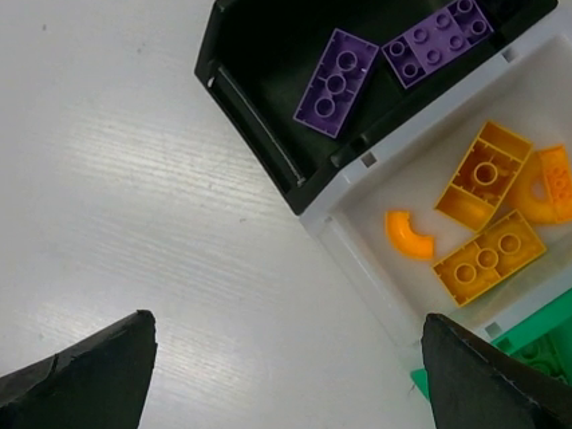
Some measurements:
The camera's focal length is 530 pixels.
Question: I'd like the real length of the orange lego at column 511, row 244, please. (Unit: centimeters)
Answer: Looks like 6.2 centimeters.

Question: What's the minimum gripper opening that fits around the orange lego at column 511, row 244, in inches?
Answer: Roughly 1.2 inches.

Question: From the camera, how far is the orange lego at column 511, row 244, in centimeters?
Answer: I'd estimate 32.4 centimeters.

